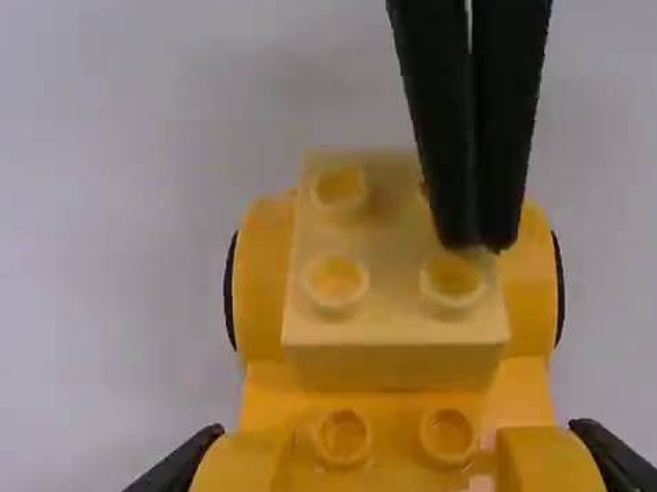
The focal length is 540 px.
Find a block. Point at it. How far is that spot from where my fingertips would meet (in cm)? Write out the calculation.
Where the fingertips would meet: pixel (400, 452), depth ≈ 9.5 cm
Block: pixel (380, 299), depth ≈ 7.7 cm
Ahead = object depth - fingertip depth = 7.7 - 9.5 = -1.8 cm
Right of the fingertips ≈ -0.3 cm
Down from the fingertips ≈ -2.8 cm
Total distance = √(ahead² + right² + down²) = √((-1.8)² + (-0.3)² + (-2.8)²) = 3.3 cm
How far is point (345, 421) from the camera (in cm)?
8.4
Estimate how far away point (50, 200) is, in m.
0.137
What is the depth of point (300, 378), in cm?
8.4
